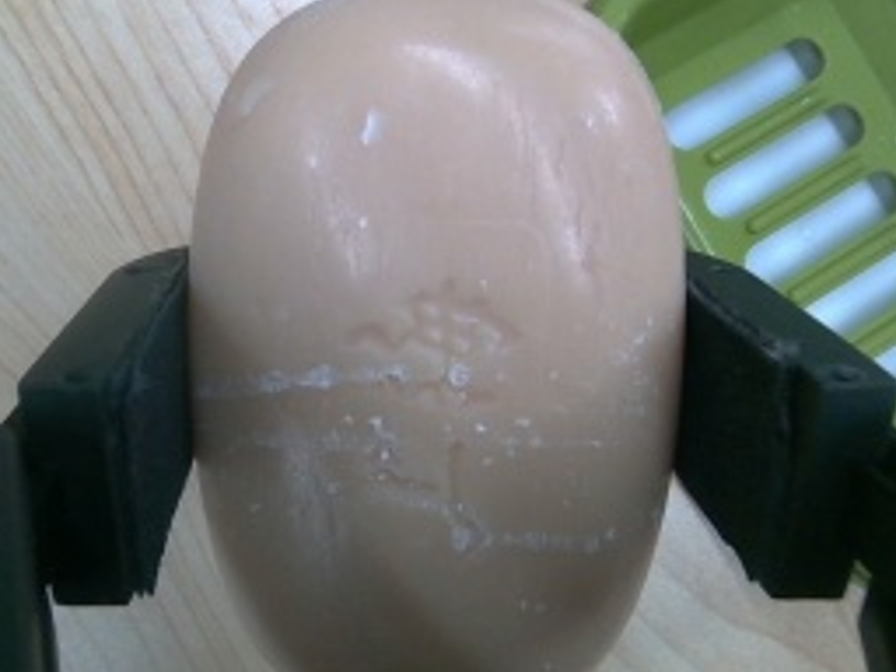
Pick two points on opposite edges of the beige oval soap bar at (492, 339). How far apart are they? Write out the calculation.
True size ≈ 5.7 cm
Opposite edges: (190, 339), (680, 339)
Apparent size = 680 - 190 = 490 px
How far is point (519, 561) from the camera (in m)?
0.08
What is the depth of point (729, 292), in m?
0.09
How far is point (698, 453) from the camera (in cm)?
8.8
